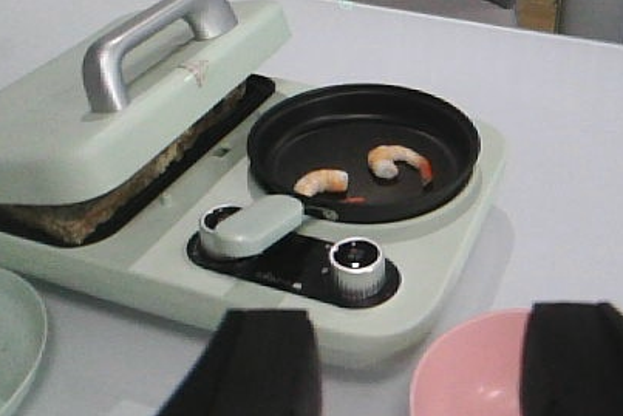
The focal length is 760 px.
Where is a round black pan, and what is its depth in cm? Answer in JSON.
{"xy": [322, 129], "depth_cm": 58.5}
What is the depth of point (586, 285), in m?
0.529
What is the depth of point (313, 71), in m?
0.799
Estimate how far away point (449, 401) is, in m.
0.378
